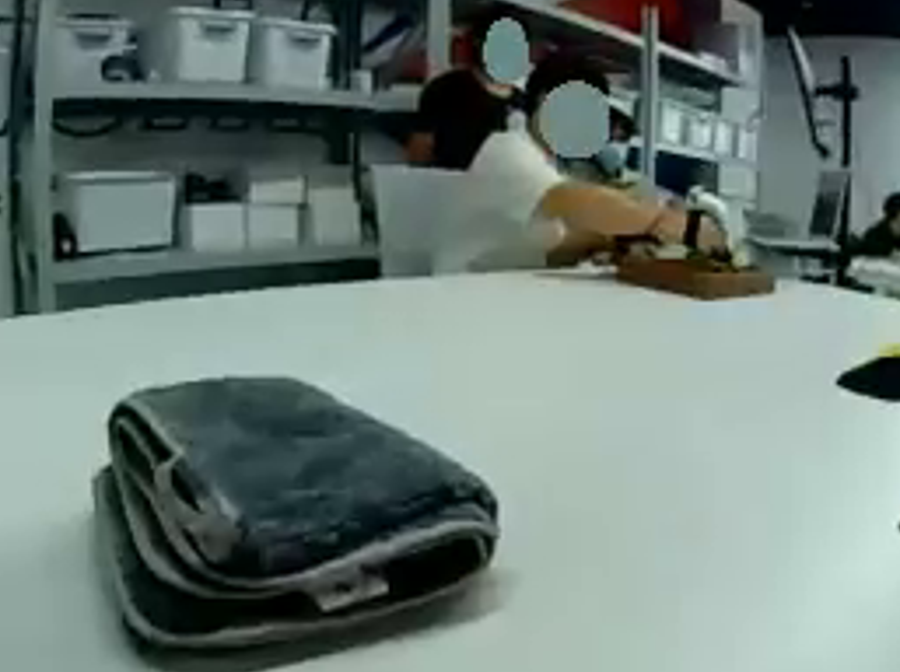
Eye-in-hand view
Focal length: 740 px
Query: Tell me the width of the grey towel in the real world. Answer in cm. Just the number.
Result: 18.9
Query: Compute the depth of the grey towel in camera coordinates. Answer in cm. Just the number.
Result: 32.2
